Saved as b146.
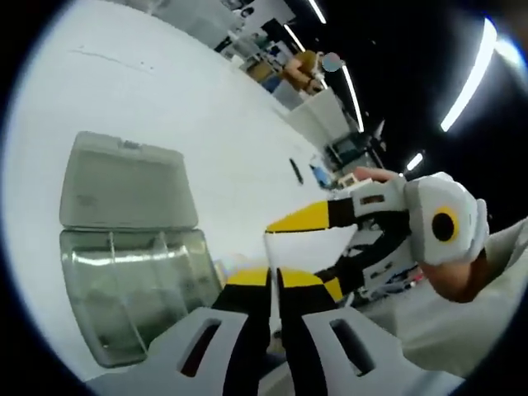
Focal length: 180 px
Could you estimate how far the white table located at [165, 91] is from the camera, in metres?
0.290
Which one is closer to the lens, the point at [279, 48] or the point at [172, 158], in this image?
point at [172, 158]
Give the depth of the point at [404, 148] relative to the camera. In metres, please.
3.612
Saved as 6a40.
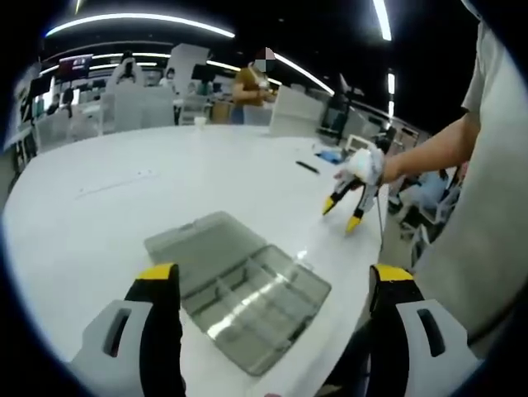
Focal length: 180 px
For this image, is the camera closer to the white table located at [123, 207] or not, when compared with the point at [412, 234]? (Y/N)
Y
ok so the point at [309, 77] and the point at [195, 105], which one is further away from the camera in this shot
point at [309, 77]
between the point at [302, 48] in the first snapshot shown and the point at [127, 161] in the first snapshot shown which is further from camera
point at [302, 48] in the first snapshot shown
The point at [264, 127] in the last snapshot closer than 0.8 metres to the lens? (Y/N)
N
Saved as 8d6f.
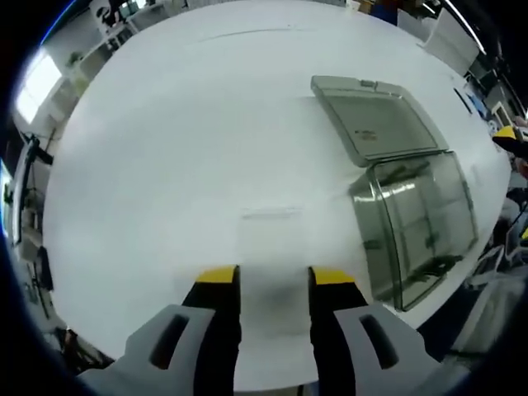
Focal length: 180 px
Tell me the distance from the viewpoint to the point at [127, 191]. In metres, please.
0.148
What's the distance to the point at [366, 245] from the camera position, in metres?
0.130
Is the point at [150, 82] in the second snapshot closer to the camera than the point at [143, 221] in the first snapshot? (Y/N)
N
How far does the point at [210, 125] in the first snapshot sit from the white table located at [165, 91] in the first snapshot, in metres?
0.145
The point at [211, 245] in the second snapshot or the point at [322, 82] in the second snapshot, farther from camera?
point at [322, 82] in the second snapshot
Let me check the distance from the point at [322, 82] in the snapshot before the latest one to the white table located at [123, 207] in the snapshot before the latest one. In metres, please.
5.335
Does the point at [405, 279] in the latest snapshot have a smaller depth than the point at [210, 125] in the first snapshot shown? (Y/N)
Y
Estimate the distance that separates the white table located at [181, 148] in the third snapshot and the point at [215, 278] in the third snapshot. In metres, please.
0.137
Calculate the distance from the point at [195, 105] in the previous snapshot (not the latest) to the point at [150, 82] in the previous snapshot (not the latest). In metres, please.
2.488
